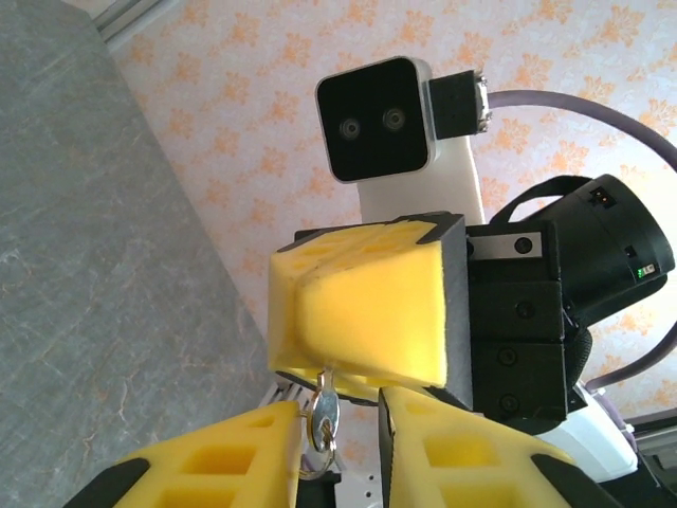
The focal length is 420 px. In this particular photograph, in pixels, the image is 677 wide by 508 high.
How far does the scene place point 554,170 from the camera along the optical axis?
0.65 m

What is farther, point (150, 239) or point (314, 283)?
point (150, 239)

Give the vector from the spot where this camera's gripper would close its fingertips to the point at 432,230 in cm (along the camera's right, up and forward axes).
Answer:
(2.6, 4.2, 2.2)

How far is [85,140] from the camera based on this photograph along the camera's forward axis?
0.56 m

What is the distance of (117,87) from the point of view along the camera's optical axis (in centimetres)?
67.9

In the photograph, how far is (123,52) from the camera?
74.8cm

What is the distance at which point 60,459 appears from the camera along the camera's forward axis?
0.36 meters

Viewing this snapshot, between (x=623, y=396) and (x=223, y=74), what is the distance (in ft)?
2.90

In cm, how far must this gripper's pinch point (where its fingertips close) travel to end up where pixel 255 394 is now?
61.8

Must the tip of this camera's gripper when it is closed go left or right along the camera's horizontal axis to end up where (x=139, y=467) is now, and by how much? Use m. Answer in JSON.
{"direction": "left", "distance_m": 0.031}

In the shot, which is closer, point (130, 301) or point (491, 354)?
point (491, 354)

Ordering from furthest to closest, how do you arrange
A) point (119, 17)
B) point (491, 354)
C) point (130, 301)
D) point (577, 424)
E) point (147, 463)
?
point (119, 17) > point (130, 301) > point (577, 424) > point (491, 354) > point (147, 463)

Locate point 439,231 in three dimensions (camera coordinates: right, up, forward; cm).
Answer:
(2.8, 0.6, 11.1)

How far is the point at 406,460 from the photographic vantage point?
0.206 ft

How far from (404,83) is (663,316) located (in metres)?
0.73

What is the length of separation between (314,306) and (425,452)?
0.111 ft

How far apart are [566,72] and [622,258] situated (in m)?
0.55

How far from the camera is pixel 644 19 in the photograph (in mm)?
586

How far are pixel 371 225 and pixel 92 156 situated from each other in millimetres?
549

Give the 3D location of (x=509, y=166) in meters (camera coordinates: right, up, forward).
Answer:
(0.279, 0.140, 0.657)

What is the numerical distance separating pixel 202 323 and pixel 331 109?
1.710ft

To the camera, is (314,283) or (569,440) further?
(569,440)

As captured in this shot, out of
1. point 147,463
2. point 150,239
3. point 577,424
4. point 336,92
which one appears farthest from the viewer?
point 150,239

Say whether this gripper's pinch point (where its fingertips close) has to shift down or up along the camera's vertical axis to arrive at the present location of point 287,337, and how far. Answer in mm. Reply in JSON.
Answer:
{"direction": "up", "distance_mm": 18}

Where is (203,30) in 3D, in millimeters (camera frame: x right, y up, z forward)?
(-223, 387, 710)

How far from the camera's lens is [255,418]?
0.08 metres

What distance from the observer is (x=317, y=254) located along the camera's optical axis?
0.360ft
